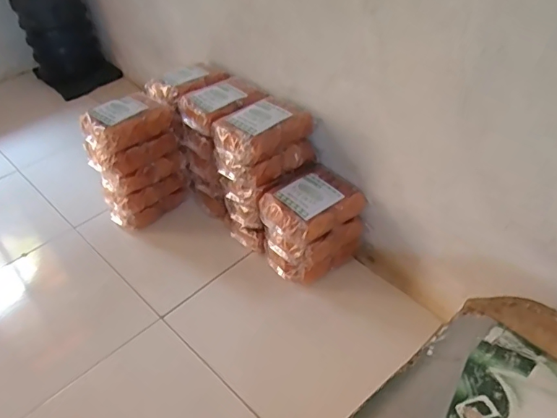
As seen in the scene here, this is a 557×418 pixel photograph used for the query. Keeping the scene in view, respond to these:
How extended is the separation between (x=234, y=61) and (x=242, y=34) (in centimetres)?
7.7

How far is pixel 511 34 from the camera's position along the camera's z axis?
0.534 m

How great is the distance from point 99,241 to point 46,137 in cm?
57.8

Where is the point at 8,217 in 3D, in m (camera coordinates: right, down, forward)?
(-0.889, 0.027, 1.437)

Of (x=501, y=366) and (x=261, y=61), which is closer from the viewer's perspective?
(x=501, y=366)

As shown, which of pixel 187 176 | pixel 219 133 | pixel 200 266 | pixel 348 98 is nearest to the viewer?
pixel 348 98

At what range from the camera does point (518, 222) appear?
63.9 centimetres

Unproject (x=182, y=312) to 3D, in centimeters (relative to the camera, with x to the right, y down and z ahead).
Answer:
(-19.7, 21.1, 91.9)

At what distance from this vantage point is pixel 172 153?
3.410ft

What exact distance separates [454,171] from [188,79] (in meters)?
0.645

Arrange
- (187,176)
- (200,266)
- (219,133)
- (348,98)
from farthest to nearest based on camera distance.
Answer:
(187,176) → (200,266) → (219,133) → (348,98)

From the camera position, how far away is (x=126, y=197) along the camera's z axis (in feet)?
3.353

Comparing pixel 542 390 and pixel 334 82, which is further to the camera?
pixel 334 82

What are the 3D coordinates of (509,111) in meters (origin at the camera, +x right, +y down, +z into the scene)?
(0.278, -0.118, 0.570)

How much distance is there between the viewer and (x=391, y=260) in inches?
36.79

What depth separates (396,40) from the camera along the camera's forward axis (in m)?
0.658

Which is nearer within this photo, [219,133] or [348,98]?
[348,98]

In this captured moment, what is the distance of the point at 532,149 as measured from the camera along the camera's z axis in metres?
0.569

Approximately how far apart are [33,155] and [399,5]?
1234mm

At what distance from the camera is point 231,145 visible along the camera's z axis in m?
0.871

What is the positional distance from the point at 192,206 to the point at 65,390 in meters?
0.499

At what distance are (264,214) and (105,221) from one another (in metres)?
0.462

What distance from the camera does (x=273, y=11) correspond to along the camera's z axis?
893mm
